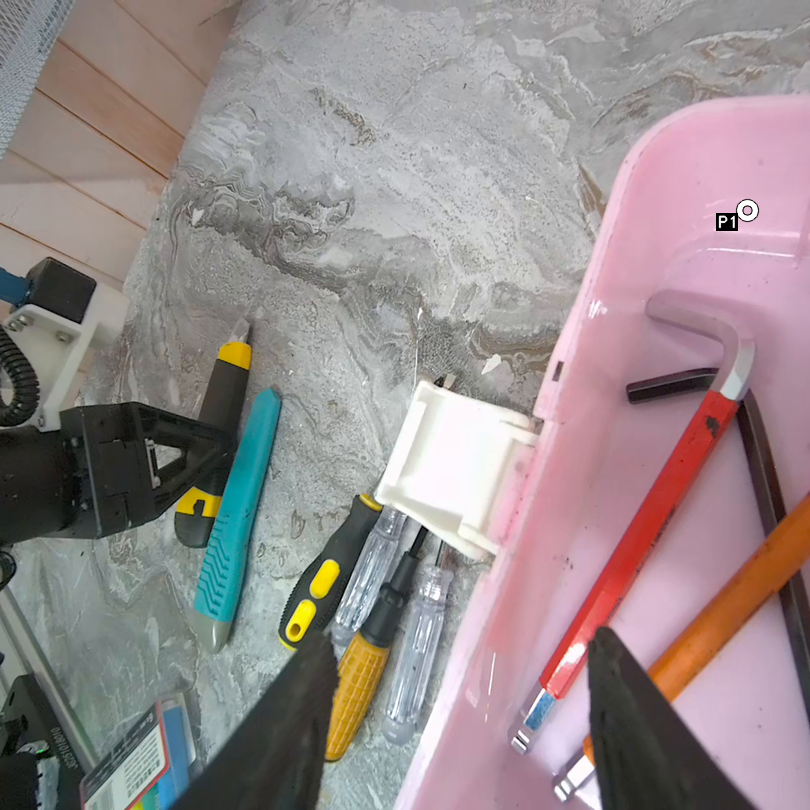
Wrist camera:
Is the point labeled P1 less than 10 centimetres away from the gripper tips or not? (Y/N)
N
